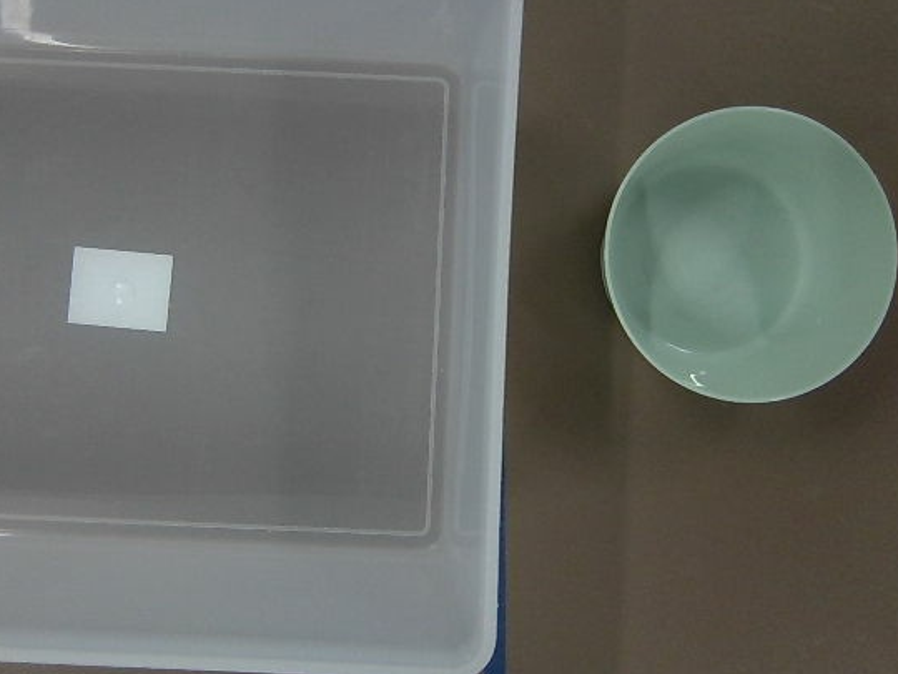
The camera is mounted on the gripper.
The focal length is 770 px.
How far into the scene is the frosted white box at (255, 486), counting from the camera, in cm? 35.0 cm
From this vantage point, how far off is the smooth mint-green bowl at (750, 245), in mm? 355 mm
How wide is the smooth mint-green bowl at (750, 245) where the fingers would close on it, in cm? 11.9 cm
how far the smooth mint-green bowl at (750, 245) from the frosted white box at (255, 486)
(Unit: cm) 25.2 cm
